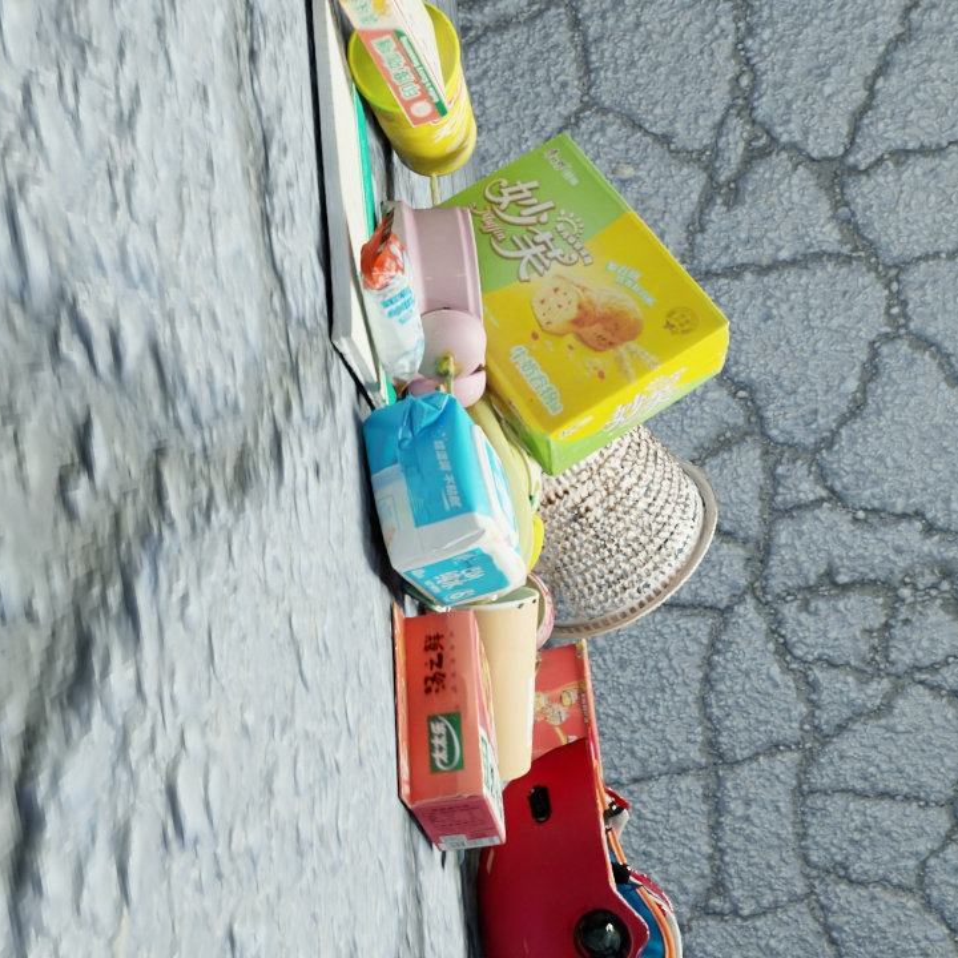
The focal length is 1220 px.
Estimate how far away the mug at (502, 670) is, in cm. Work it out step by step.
Endpoints: (478, 602), (527, 772)
Physical size ~ 12.0 cm
Size in pixels = sqrt((527 - 478)**2 + (772 - 602)**2) = 177 px
Depth = focal length * physical size / size in pixels = 1220 * 12.0 / 177 = 82.7 cm
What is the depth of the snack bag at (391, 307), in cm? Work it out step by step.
Endpoints: (375, 228), (411, 380)
Physical size ~ 8.1 cm
Size in pixels = sqrt((411 - 375)**2 + (380 - 228)**2) = 156 px
Depth = focal length * physical size / size in pixels = 1220 * 8.1 / 156 = 63.3 cm
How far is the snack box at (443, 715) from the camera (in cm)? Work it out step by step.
Endpoints: (438, 612), (454, 851)
Physical size ~ 13.9 cm
Size in pixels = sqrt((454 - 438)**2 + (851 - 612)**2) = 240 px
Depth = focal length * physical size / size in pixels = 1220 * 13.9 / 240 = 70.7 cm
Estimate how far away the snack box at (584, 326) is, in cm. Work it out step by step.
Endpoints: (491, 174), (647, 419)
Physical size ~ 21.1 cm
Size in pixels = sqrt((647 - 491)**2 + (419 - 174)**2) = 290 px
Depth = focal length * physical size / size in pixels = 1220 * 21.1 / 290 = 88.8 cm
